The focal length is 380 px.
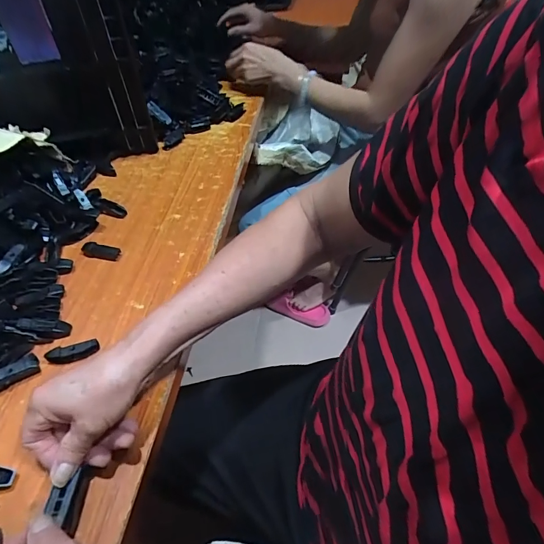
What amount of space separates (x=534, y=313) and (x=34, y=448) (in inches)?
14.87

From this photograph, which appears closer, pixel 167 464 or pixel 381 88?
pixel 167 464

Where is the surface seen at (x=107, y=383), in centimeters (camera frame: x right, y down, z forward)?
(-13.4, 9.0, 31.0)

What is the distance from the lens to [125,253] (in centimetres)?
51.2

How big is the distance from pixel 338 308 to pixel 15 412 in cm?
88.0

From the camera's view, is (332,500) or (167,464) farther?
(167,464)

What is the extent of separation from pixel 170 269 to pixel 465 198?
36.8 centimetres

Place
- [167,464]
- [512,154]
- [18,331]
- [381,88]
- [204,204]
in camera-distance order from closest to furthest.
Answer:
[512,154] < [18,331] < [167,464] < [204,204] < [381,88]

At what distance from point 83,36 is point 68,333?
0.382m

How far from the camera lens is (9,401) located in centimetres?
38.6

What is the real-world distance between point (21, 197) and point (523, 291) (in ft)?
1.863

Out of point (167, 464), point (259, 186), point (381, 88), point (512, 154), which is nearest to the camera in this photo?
point (512, 154)

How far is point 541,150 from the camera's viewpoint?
19.1 centimetres

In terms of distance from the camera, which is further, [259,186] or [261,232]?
[259,186]

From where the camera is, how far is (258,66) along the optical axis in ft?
2.360

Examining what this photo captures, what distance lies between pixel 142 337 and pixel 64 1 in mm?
433

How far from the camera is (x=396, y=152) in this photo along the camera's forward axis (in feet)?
0.891

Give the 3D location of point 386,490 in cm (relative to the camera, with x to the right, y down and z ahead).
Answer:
(7.4, 14.2, 24.7)

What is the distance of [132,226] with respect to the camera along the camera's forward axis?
54.5 centimetres

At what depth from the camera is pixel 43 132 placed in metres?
0.542

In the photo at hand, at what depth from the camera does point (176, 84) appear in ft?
2.295

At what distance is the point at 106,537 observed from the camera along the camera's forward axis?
0.314m

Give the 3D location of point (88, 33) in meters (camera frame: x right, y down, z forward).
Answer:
(-0.239, -0.310, 0.495)
